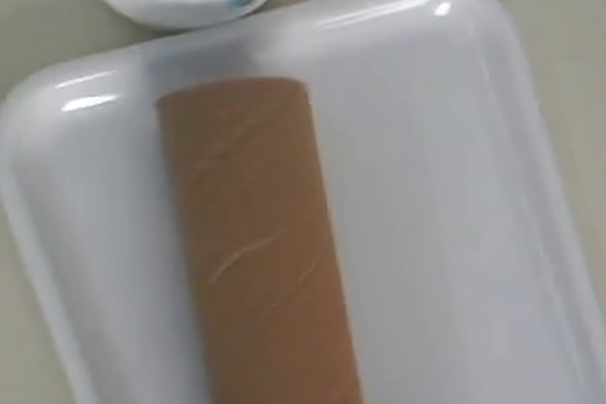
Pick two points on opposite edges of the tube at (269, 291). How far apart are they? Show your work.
True span ~ 4.9 cm
Endpoints: (194, 305), (340, 279)
Span in the image = sqrt((340 - 194)**2 + (305 - 279)**2) = 148 px
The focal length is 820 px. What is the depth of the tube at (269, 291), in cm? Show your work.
Distance = focal length * true span / span in the image = 820 * 4.9 / 148 = 27.1 cm
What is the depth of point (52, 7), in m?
0.286
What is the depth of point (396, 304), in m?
0.312
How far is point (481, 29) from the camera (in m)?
0.314
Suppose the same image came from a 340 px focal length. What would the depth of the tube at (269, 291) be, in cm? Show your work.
Distance = focal length * true span / span in the image = 340 * 4.9 / 148 = 11.3 cm
